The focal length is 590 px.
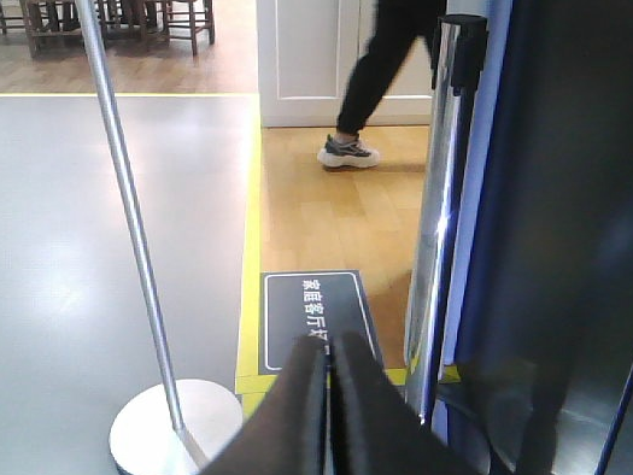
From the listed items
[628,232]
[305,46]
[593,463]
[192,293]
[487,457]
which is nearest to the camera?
[628,232]

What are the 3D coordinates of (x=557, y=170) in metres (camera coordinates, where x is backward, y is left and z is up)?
(-0.884, -0.359, 0.100)

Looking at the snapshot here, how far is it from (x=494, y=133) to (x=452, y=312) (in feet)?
1.380

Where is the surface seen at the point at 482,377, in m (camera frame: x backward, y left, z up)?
(-1.254, -0.349, -0.295)

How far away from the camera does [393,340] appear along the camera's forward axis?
1.538 meters

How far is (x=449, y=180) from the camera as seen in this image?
2.942 feet

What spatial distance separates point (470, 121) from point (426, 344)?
0.405 metres

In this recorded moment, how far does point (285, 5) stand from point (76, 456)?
214.6 centimetres

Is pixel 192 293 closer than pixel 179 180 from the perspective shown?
Yes

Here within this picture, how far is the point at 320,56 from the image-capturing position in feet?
9.306

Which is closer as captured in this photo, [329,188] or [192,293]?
[192,293]

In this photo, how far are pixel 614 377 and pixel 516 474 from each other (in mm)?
420

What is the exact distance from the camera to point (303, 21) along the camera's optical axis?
2753mm

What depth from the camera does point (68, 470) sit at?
1182 millimetres

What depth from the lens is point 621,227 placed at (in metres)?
0.727

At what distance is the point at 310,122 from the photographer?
2981mm

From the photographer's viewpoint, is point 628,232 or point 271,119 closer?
point 628,232

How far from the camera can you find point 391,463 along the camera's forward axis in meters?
0.073

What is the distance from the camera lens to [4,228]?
2.032 meters

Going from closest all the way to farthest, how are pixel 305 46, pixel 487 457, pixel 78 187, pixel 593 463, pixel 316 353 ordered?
pixel 316 353
pixel 593 463
pixel 487 457
pixel 78 187
pixel 305 46

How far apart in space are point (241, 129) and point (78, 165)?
780mm

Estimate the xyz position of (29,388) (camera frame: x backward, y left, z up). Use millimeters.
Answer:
(-1376, 649, -342)

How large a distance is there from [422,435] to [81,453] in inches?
51.21
